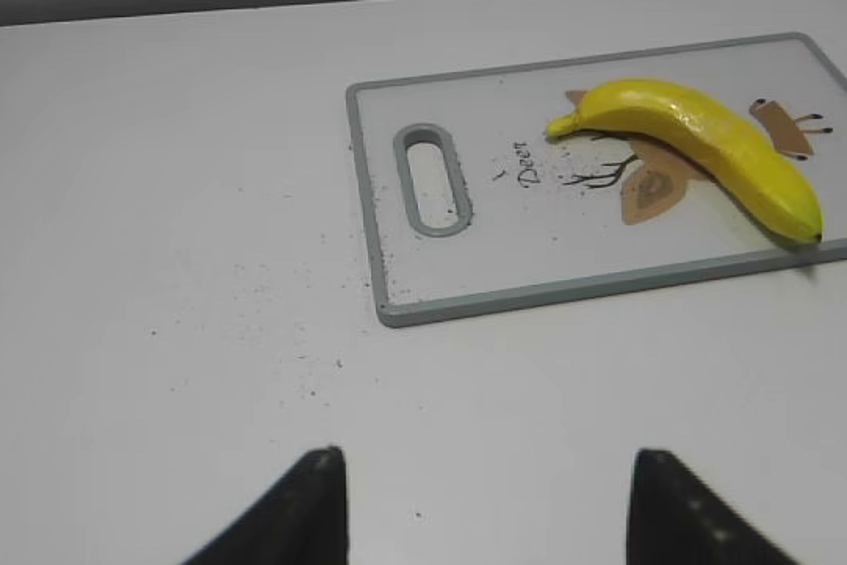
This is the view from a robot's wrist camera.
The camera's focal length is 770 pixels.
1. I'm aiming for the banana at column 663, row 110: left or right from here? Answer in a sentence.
The banana at column 663, row 110 is positioned to the gripper's right.
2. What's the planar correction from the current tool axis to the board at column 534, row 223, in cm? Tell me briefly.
You'd move 3.3 centimeters right and 4.7 centimeters down.
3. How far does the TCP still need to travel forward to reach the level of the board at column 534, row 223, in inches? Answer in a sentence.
In the gripper's forward direction, the gap from the tips to the board at column 534, row 223 measures 14.0 inches.
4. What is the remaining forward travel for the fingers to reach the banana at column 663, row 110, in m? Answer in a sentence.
The gripper's remaining advance to be level with the banana at column 663, row 110 is 0.403 meters.
